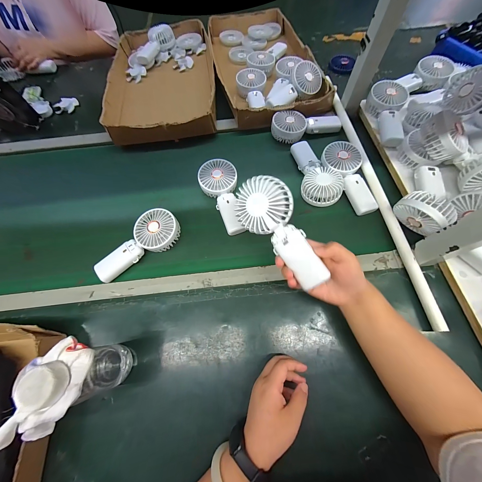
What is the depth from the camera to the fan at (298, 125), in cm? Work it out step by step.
Edge pixels: (270, 127), (341, 127)
Physical span parallel to the image plane: about 18.6 cm
Apparent span = 341 - 270 = 71 px
Focal length: about 210 px
Distance = focal length * physical span / apparent span = 210 * 18.6 / 71 = 55.0 cm
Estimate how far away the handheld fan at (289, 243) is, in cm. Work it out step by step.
Edge pixels: (250, 178), (307, 291)
Physical span parallel to the image plane: about 18.7 cm
Apparent span = sqrt((307 - 250)^2 + (291 - 178)^2) = 127 px
Distance = focal length * physical span / apparent span = 210 * 18.7 / 127 = 30.9 cm
